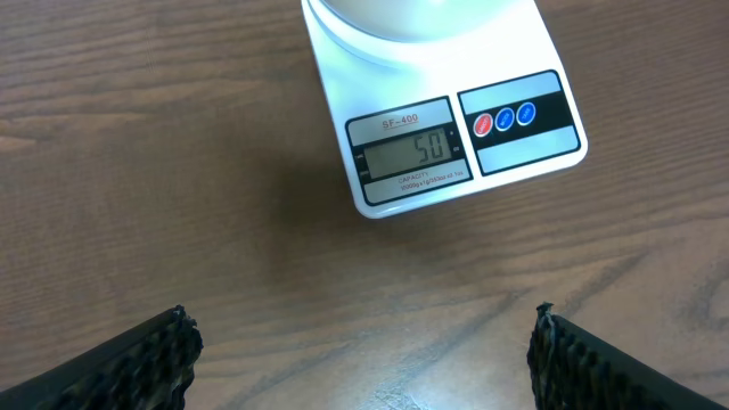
Operator: What would a ruler say the grey display is, lengthwise? Give it in m. Roughly is fine.
Robot: About 0.05 meters.
Operator: How wide is the grey display where the fingers would close on it? Give it in m. Roughly is fine.
Robot: Somewhere near 0.02 meters.
Operator: The grey display at (418, 149) from the scale at (457, 121), distance? Give it in m. Roughly is fine.
Robot: Roughly 0.03 meters.
